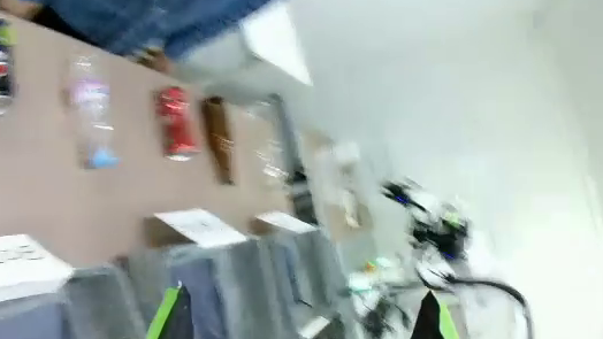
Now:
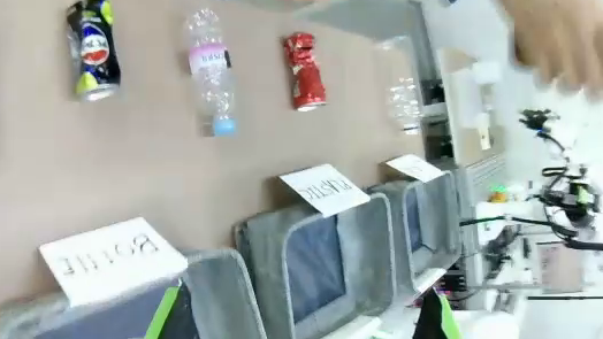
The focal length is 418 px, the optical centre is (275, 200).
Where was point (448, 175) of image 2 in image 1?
[318, 231]
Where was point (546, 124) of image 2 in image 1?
[406, 191]
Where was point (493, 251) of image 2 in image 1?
[372, 321]
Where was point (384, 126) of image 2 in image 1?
[253, 186]
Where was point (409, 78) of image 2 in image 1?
[273, 142]
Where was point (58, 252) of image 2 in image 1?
out of view
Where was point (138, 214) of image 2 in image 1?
[21, 232]
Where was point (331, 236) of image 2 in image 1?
[210, 282]
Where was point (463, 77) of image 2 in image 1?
[323, 157]
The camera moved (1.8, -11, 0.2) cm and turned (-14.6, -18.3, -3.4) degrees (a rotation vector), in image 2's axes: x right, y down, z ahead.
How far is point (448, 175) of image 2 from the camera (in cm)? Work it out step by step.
Match in image 1: (318, 231)
Lens distortion: too large to triangulate
Estimated depth ≈ 96.5 cm
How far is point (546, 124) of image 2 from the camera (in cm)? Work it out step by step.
Match in image 1: (406, 191)
Lens distortion: too large to triangulate
Estimated depth ≈ 172.4 cm
